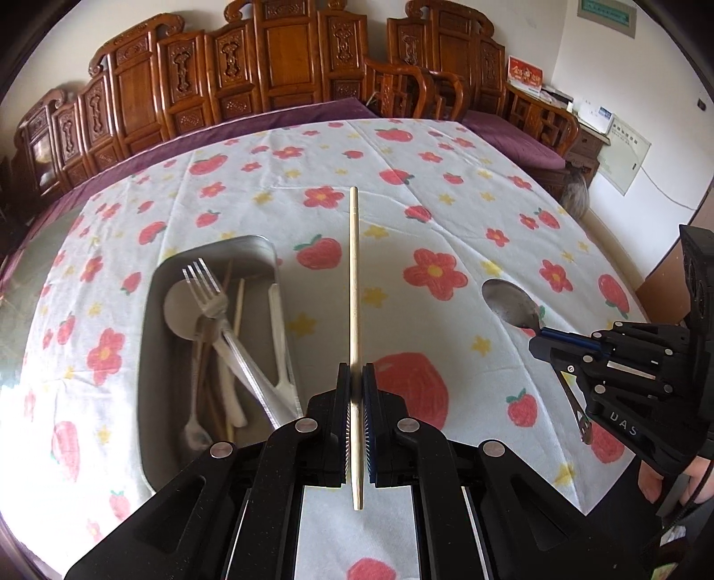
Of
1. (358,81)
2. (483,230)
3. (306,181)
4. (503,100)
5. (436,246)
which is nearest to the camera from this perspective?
(436,246)

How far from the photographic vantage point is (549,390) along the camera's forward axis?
0.21 m

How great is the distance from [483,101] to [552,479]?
163.3 cm

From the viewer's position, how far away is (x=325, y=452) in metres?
0.07

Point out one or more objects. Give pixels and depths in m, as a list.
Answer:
- metal tray (151, 357): 0.174 m
- chopstick (354, 285): 0.149 m
- tabletop (446, 178): 0.402 m

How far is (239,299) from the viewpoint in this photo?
9.85 inches

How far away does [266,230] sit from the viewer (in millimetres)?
312

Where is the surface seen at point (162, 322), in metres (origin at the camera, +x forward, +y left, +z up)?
(0.203, 0.176, -0.017)

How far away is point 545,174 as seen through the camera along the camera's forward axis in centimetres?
85.3

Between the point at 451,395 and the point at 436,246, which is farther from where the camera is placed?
the point at 436,246

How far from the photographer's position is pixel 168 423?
16.7cm

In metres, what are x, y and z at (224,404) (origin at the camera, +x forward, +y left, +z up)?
(0.189, 0.105, -0.080)

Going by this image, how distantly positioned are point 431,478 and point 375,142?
54.4 cm

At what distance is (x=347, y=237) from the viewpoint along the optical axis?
0.31 metres

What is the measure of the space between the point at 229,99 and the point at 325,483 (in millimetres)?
1310

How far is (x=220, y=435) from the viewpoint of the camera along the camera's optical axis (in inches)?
6.97

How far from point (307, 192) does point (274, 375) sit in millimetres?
260

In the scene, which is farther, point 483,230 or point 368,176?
point 368,176
